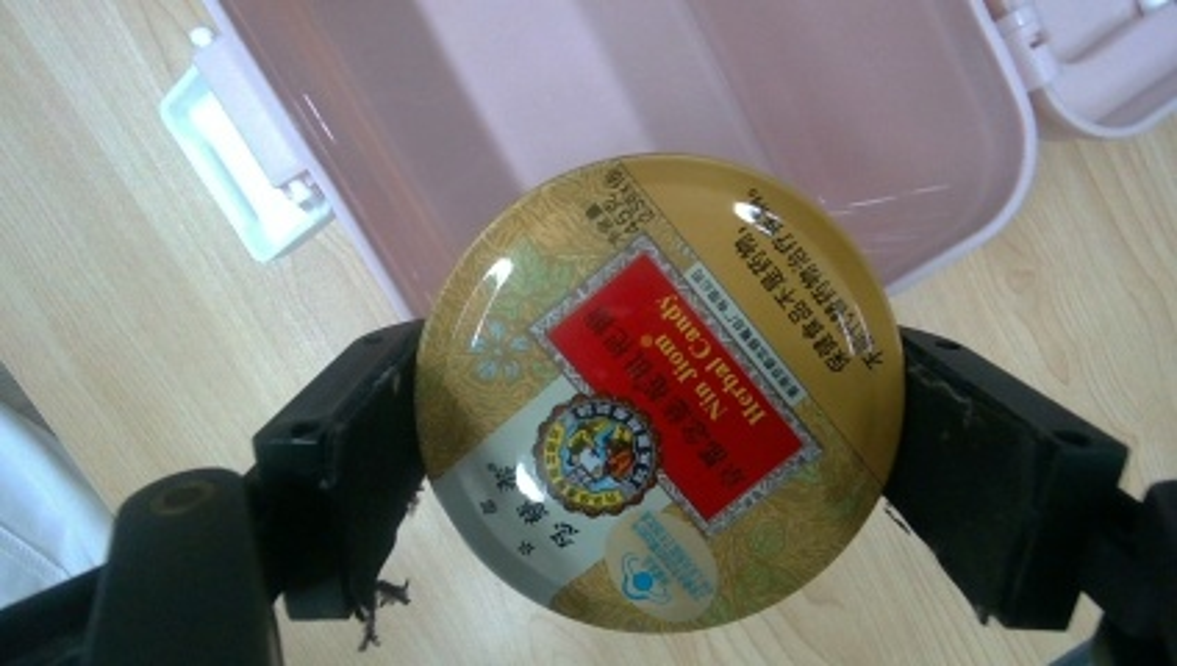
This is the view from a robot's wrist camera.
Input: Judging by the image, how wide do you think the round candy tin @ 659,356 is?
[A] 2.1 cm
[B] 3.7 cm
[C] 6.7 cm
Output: C
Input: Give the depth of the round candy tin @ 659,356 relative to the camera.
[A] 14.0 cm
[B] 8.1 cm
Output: B
